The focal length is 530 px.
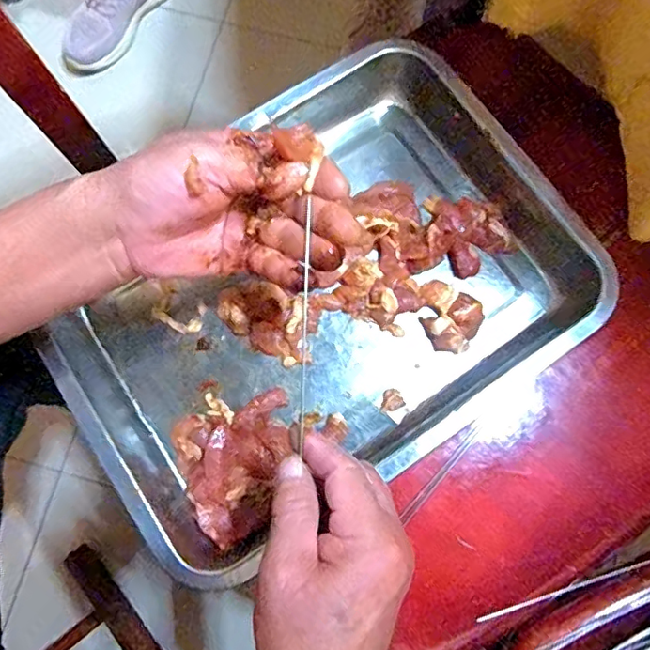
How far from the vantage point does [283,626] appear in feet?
0.760

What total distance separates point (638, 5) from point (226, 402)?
1.263 ft

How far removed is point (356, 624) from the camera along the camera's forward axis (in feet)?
0.753

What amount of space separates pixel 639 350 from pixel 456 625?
23.2 centimetres

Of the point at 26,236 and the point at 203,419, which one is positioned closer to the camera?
the point at 26,236

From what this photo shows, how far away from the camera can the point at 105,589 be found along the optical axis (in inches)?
29.34

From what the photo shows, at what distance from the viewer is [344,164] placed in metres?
0.416

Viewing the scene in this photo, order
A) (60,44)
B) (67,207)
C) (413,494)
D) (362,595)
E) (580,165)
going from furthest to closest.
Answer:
(60,44)
(580,165)
(413,494)
(67,207)
(362,595)

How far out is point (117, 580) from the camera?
74.8 centimetres

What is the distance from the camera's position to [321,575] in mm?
236

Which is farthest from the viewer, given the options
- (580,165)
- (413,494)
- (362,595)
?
(580,165)

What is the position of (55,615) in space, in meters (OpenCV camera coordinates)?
(-0.362, 0.391, 0.717)

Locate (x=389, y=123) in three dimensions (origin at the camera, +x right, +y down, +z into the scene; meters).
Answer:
(0.051, -0.161, 0.426)

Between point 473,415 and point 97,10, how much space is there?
0.906 m

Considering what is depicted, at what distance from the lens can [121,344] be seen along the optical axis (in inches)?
15.19

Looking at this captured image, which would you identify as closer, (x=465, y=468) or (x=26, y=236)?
(x=26, y=236)

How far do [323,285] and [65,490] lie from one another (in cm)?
60.6

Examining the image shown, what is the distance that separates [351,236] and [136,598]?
688mm

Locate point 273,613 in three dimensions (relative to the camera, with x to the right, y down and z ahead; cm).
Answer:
(-2.2, 12.7, 23.4)

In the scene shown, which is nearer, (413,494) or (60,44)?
(413,494)

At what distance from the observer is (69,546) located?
2.455 ft

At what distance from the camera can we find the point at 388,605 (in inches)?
9.32

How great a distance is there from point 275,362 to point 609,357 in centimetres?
24.2
